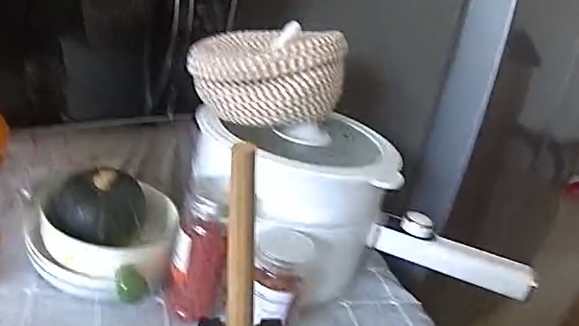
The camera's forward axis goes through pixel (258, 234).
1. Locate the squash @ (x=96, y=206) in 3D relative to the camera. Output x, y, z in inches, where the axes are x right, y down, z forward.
[-5.6, 0.3, 21.3]
